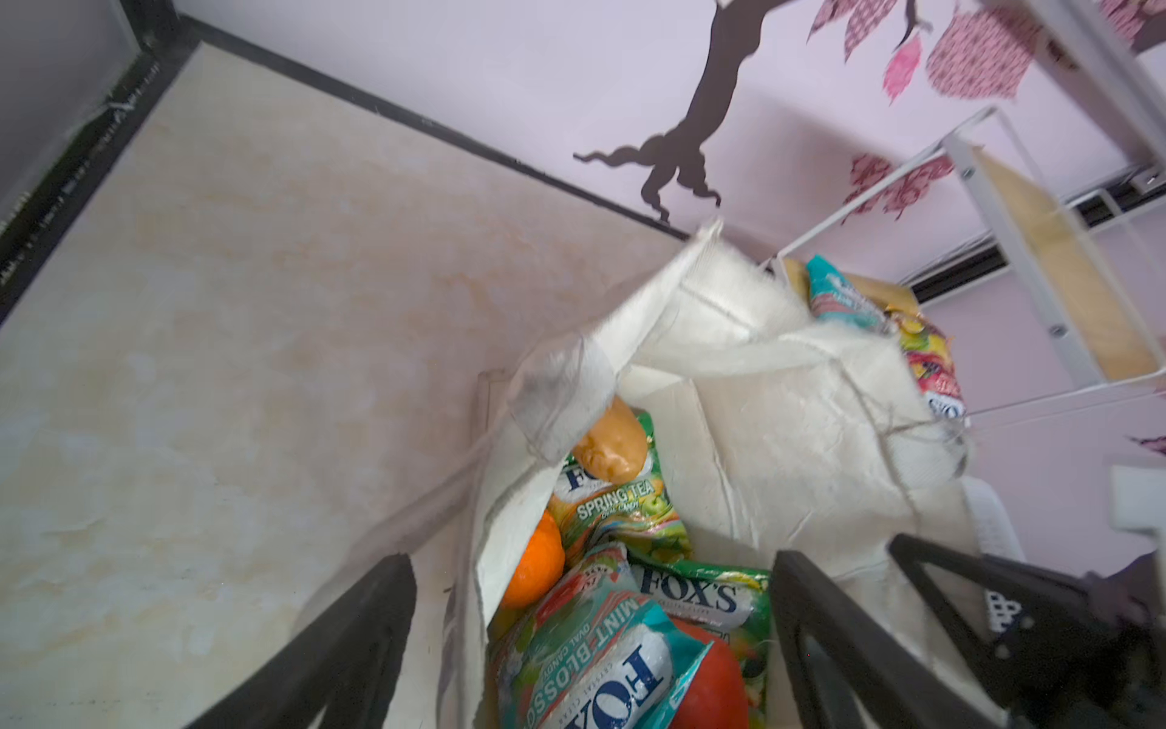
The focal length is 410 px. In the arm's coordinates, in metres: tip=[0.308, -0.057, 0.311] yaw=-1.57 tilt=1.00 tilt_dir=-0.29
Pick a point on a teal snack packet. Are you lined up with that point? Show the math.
Teal snack packet: at (597, 661)
Going straight down, the gripper lands at: (430, 578)
Offset right in the picture ≈ 0.079 m
Offset up in the picture ≈ -0.040 m
Picture right, in the arm's axes = (cos(yaw), sin(yaw)) = (cos(-1.57), sin(-1.57)) = (0.001, -1.000)
Picture up, in the arm's axes = (-sin(yaw), cos(yaw)) = (1.000, 0.001)
Move = offset right × picture right + offset up × picture up = 0.079 × (0.001, -1.000) + (-0.040) × (1.000, 0.001) = (-0.040, -0.079) m
Target = tip + move = (0.308, -0.057) + (-0.040, -0.079) = (0.268, -0.136) m
Length of the move = √((-0.040)² + (-0.079)²) = 0.089 m
Lined up (within 0.02 m)? 0.089 ≥ 0.02, so no
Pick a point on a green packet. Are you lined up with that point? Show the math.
Green packet: at (714, 596)
Going straight down, the gripper lands at: (430, 578)
Offset right in the picture ≈ 0.194 m
Offset up in the picture ≈ -0.013 m
Picture right, in the arm's axes = (cos(yaw), sin(yaw)) = (cos(-1.57), sin(-1.57)) = (0.001, -1.000)
Picture up, in the arm's axes = (-sin(yaw), cos(yaw)) = (1.000, 0.001)
Move = offset right × picture right + offset up × picture up = 0.194 × (0.001, -1.000) + (-0.013) × (1.000, 0.001) = (-0.013, -0.194) m
Target = tip + move = (0.308, -0.057) + (-0.013, -0.194) = (0.295, -0.251) m
Length of the move = √((-0.013)² + (-0.194)²) = 0.194 m
Lined up (within 0.02 m)? 0.194 ≥ 0.02, so no
